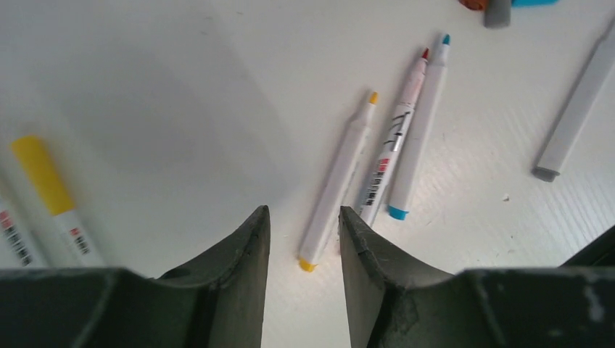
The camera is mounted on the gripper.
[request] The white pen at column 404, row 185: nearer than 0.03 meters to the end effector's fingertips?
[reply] nope
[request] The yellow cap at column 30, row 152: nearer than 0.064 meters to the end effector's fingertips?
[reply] nope
